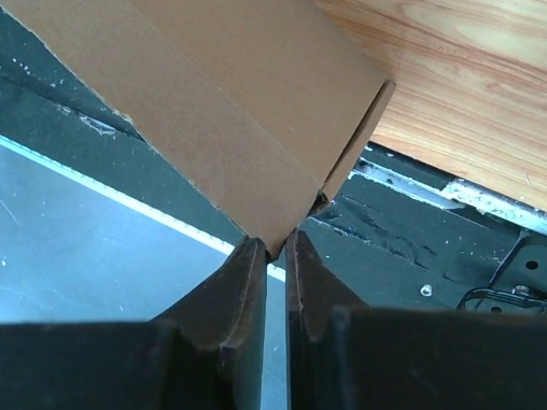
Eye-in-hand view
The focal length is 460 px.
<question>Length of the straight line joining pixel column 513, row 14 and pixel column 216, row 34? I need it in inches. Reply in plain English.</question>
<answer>The direct distance between pixel column 513, row 14 and pixel column 216, row 34 works out to 5.8 in.</answer>
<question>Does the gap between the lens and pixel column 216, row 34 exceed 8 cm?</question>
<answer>Yes.</answer>
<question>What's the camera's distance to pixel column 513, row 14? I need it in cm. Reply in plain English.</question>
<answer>The distance from the camera to pixel column 513, row 14 is 21.0 cm.</answer>
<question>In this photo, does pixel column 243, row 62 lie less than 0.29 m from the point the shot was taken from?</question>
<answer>Yes.</answer>
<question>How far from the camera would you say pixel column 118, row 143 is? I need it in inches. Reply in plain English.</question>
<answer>From where the picture was taken, pixel column 118, row 143 is about 13.4 in away.</answer>
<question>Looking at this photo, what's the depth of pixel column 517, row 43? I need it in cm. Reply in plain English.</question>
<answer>Looking through the camera, pixel column 517, row 43 is about 21.5 cm away.</answer>
